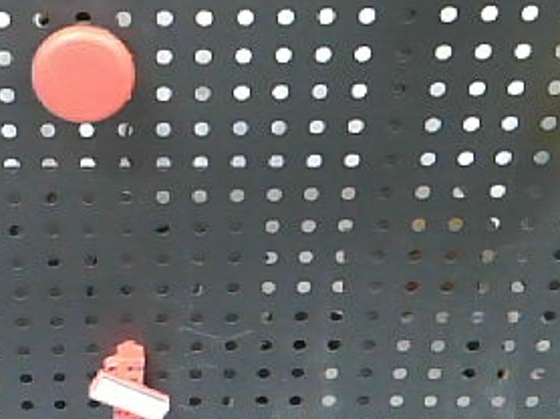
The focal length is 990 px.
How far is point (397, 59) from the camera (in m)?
0.39
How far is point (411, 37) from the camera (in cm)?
38.9
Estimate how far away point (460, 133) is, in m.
0.41
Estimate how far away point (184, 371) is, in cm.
46.1
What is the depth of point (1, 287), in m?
0.44
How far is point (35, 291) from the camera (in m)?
0.44
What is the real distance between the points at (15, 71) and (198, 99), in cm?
7.4
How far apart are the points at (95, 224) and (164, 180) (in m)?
0.04
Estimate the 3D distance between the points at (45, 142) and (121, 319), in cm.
9.3
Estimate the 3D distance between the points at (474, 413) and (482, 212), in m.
0.11
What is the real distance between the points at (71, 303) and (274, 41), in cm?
14.8
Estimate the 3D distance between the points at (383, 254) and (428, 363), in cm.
6.6
